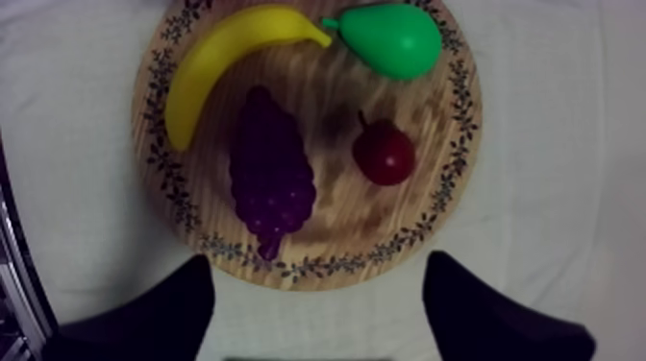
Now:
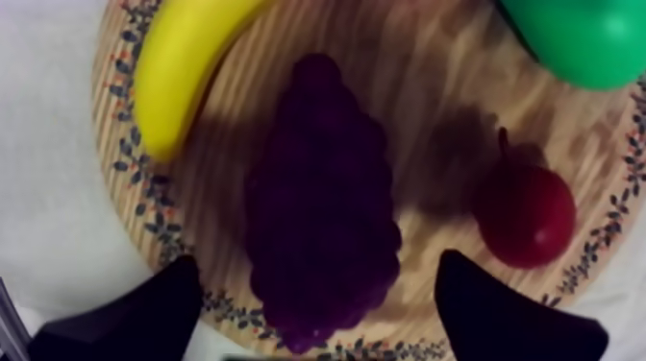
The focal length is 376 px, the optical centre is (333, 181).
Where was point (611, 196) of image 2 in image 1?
[451, 142]
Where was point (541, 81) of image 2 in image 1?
[383, 82]
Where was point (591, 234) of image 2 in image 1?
[444, 168]
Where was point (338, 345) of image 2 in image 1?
[293, 263]
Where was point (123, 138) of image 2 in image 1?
[152, 143]
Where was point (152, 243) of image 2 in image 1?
[171, 207]
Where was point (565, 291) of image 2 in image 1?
[438, 210]
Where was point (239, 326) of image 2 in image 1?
[228, 258]
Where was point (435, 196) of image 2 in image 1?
[331, 155]
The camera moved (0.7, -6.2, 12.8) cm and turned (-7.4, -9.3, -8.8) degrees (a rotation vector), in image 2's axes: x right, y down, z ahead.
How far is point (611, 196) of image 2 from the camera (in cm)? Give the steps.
Match in image 1: (451, 142)
Lens distortion: too large to triangulate
Depth ≈ 16.7 cm
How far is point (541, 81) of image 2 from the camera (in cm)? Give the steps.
Match in image 1: (383, 82)
Lens distortion: too large to triangulate
Depth ≈ 14.7 cm
